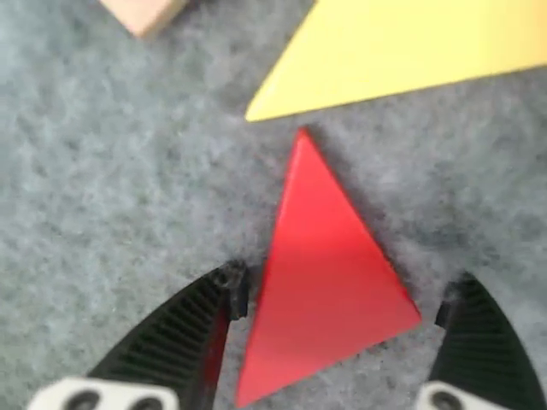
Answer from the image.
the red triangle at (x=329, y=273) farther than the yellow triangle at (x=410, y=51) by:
26 millimeters
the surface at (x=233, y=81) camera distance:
93 millimeters
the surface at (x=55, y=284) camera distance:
119 millimeters
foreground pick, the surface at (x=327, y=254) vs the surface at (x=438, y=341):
The surface at (x=327, y=254)
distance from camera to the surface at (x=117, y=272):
117 millimeters
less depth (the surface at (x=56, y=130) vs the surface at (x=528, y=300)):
The surface at (x=56, y=130)
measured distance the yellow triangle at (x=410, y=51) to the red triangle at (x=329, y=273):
60 millimeters
